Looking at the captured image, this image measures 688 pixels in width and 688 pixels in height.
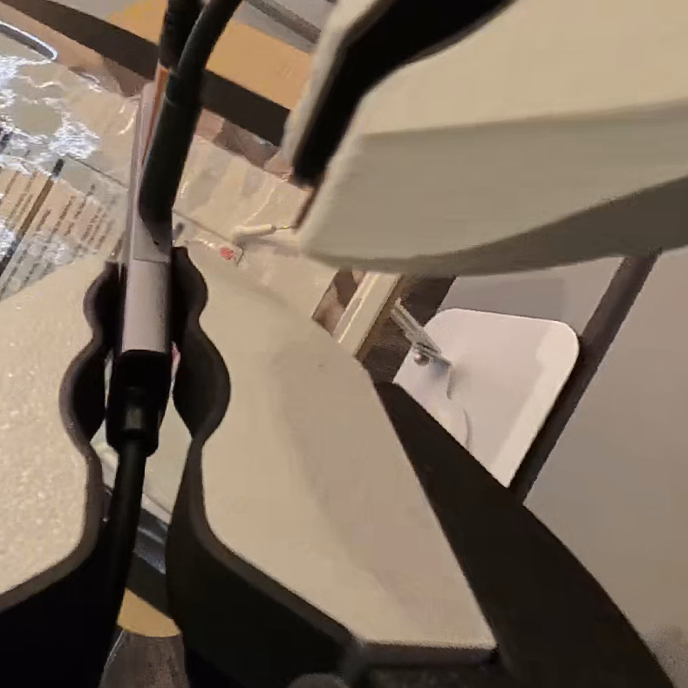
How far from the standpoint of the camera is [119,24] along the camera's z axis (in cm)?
40.1

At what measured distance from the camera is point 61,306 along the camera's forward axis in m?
0.101

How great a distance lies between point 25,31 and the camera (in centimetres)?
38.1

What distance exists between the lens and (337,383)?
9.9 cm

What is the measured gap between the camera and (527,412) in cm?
47.4

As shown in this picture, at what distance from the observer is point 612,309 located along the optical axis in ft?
1.547

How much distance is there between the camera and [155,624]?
388mm

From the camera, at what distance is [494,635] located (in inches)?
2.85

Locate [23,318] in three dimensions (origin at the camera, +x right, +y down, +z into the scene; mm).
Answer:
(-48, -4, 97)

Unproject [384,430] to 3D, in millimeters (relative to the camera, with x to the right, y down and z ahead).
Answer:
(4, 10, 92)

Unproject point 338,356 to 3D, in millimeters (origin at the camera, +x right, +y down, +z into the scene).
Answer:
(-2, 1, 104)

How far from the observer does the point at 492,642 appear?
0.235 ft
